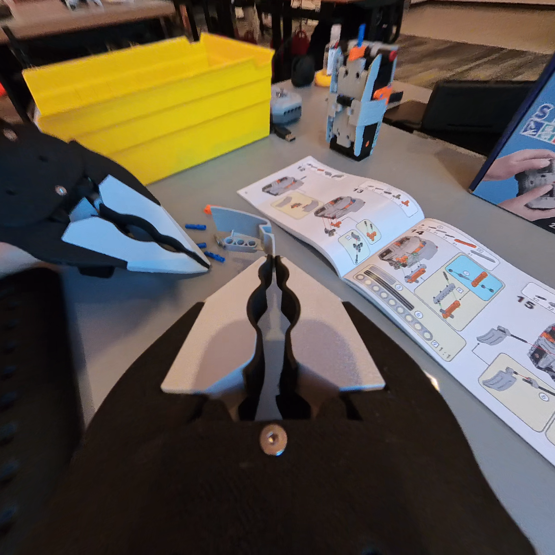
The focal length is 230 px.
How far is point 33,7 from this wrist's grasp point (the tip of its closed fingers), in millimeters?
2207

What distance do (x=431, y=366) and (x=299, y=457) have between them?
0.516 feet

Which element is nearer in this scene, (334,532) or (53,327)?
(334,532)

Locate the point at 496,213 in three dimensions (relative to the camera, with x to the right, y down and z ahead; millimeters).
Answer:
(233, -68, 248)

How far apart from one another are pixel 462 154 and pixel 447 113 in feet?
0.241

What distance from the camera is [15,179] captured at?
14.7 centimetres

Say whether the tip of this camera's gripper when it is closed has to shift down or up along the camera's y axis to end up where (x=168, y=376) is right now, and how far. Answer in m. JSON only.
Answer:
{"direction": "down", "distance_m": 0.042}

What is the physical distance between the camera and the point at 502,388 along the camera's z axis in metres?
0.151

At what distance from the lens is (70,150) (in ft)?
0.549

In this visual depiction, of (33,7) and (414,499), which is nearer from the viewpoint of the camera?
(414,499)

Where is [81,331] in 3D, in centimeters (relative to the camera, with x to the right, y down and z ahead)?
(-16.6, 4.6, 19.7)

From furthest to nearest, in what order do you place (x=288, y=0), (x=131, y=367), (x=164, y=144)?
1. (x=288, y=0)
2. (x=164, y=144)
3. (x=131, y=367)

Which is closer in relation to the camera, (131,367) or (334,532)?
(334,532)

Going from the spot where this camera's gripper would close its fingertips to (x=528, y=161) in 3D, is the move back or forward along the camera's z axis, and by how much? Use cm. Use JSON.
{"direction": "forward", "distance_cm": 6.1}

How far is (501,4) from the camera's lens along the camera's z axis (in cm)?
402.8

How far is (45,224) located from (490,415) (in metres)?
0.309

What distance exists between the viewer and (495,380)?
154mm

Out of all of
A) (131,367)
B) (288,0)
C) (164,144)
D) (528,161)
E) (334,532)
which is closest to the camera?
(334,532)

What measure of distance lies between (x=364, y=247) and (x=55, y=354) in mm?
265

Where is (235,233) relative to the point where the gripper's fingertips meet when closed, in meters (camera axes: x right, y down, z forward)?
(-0.029, -0.019, 0.016)

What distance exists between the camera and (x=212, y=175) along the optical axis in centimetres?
33.0

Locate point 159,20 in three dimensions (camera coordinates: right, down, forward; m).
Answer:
(-0.584, -1.273, 1.154)

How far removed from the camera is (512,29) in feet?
11.010

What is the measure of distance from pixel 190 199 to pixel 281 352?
23.0cm

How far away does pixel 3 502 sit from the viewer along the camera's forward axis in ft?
0.391

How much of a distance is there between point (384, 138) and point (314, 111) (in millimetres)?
156

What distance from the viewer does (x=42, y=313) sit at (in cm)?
19.2
